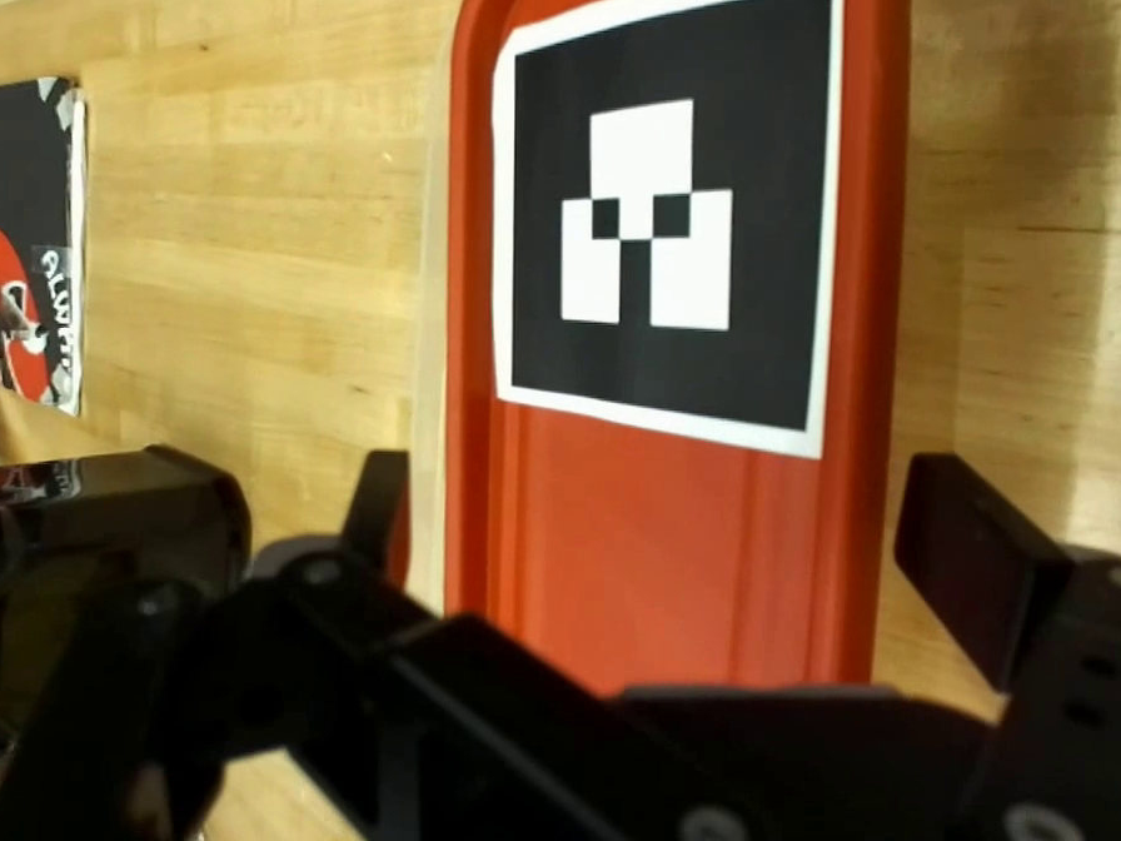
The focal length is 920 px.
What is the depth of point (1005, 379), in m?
0.22
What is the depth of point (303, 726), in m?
0.12
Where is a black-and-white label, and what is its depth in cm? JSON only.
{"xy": [666, 215], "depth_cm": 20.0}
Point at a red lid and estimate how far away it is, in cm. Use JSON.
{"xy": [659, 478], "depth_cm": 20.9}
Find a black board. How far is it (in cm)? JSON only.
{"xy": [9, 178], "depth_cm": 65.4}
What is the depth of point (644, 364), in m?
0.21
